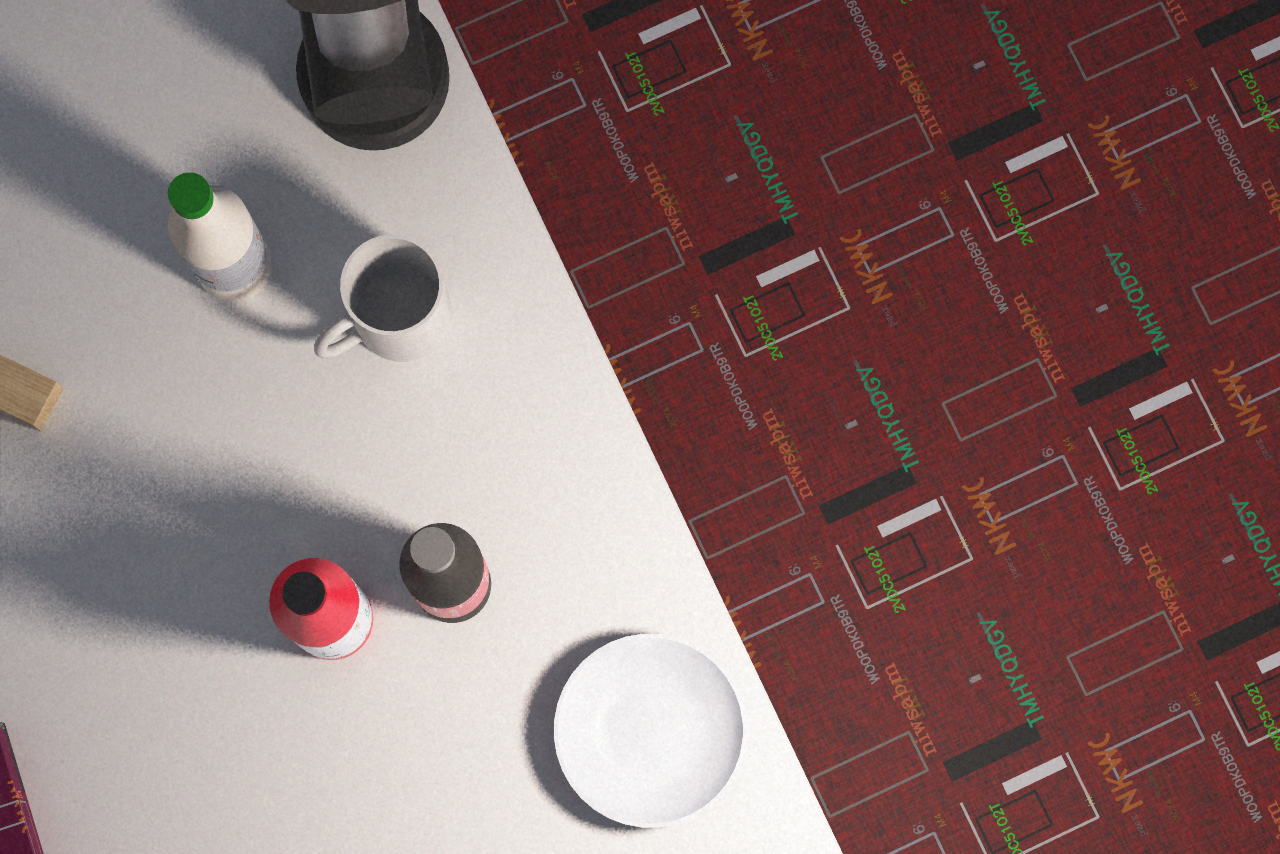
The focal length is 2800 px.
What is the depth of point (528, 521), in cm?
217.3
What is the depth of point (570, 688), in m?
2.12
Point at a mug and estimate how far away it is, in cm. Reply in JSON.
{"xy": [391, 301], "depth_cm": 219.6}
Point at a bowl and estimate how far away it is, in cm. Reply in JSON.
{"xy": [650, 730], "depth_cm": 214.3}
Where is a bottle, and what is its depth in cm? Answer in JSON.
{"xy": [321, 609], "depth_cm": 198.8}
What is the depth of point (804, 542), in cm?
278.6
